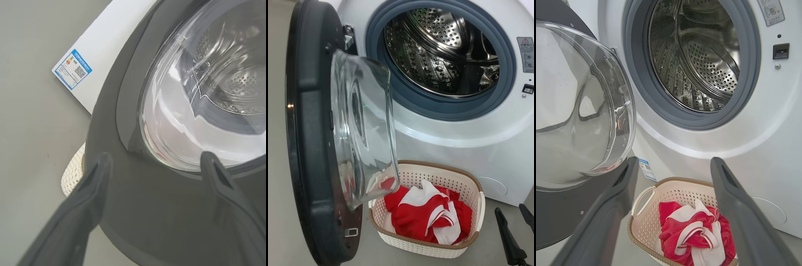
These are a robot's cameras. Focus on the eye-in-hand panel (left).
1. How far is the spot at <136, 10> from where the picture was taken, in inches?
Roughly 18.3 inches.
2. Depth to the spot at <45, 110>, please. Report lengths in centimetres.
Roughly 68.0 centimetres.
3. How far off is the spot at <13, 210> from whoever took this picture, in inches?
Roughly 19.9 inches.
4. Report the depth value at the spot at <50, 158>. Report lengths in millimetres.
Roughly 620 millimetres.
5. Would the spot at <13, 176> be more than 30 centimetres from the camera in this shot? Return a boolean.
True
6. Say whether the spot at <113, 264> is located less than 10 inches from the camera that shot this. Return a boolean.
False
